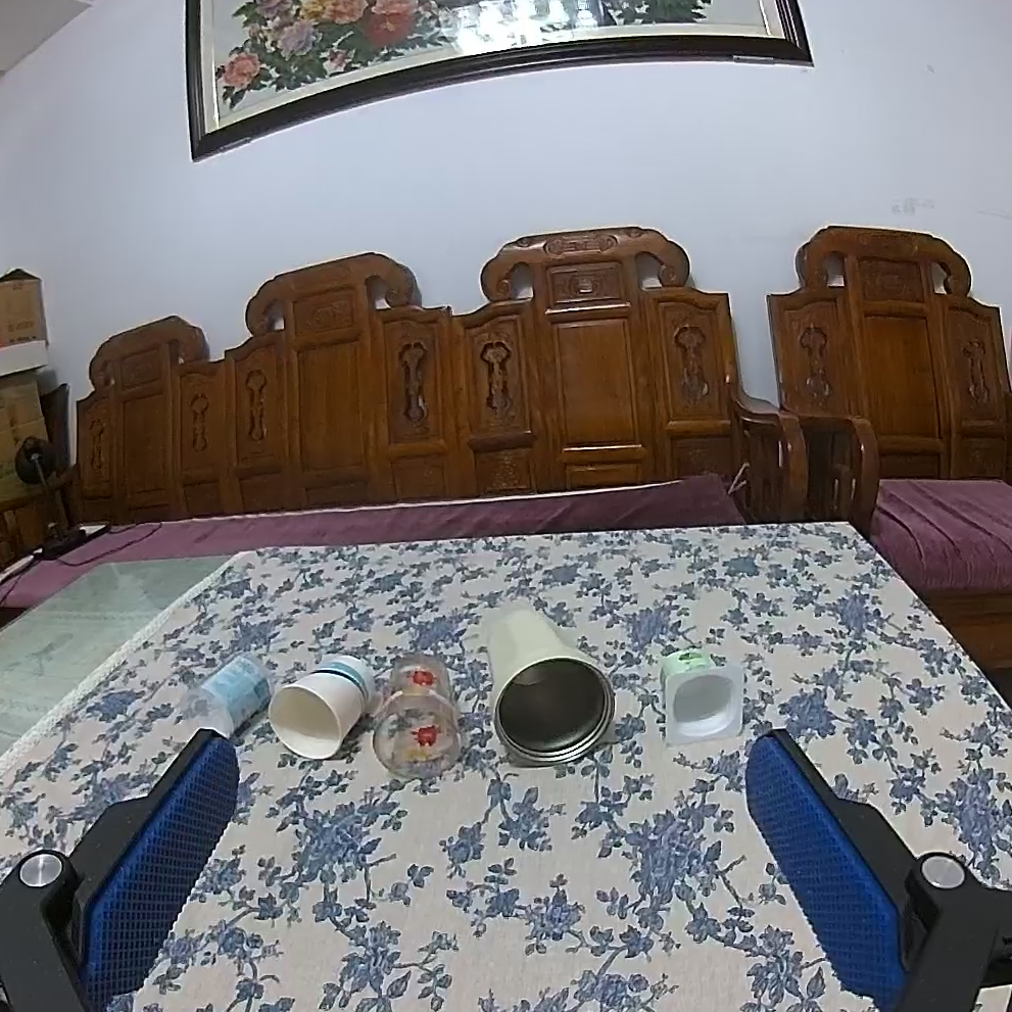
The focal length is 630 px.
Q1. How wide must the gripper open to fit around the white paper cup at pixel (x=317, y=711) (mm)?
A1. The white paper cup at pixel (x=317, y=711): about 62 mm.

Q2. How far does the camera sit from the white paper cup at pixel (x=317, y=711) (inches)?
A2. Roughly 19.2 in.

